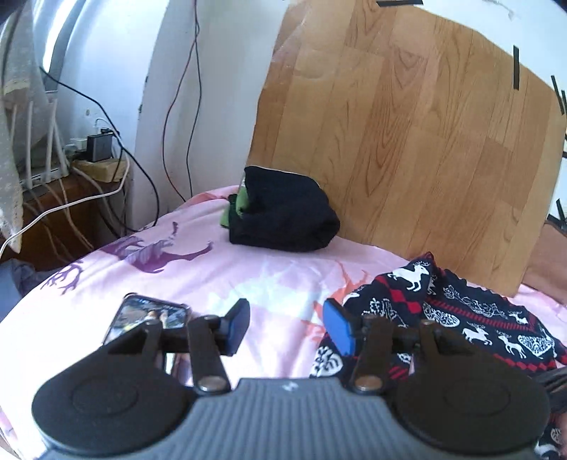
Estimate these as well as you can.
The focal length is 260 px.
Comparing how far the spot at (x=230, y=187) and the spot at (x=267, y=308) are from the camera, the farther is the spot at (x=230, y=187).
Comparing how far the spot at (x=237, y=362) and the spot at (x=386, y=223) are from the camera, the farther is the spot at (x=386, y=223).
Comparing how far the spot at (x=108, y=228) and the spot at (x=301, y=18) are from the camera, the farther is the spot at (x=108, y=228).
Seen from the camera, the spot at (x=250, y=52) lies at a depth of 48cm.
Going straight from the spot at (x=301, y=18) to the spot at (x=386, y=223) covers 50cm.
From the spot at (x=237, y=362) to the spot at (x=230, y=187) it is 45cm.
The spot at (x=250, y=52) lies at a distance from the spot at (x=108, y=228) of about 51cm.
